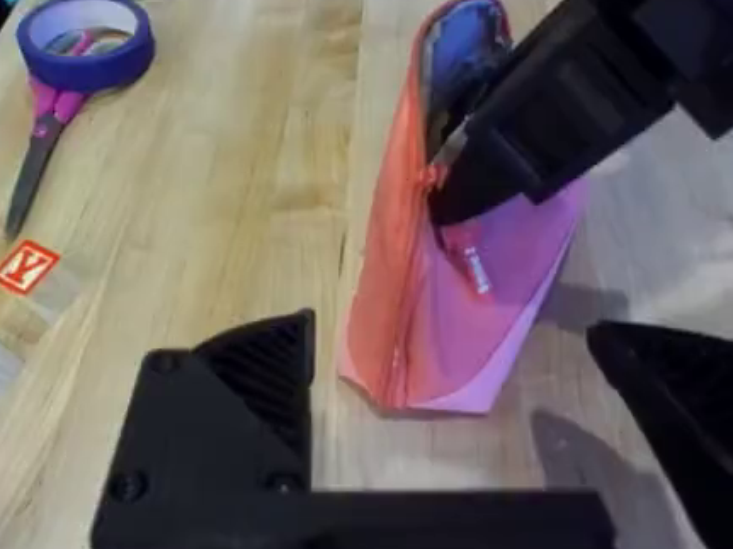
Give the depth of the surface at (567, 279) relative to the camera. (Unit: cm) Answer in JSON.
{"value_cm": 33.8}
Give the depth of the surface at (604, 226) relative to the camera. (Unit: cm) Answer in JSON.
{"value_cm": 35.5}
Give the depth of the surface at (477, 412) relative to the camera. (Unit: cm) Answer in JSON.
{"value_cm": 28.6}
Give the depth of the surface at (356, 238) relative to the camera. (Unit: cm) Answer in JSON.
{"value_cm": 36.2}
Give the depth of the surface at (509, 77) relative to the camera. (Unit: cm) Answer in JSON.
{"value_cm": 21.4}
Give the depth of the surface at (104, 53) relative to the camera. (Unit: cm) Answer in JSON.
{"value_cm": 43.6}
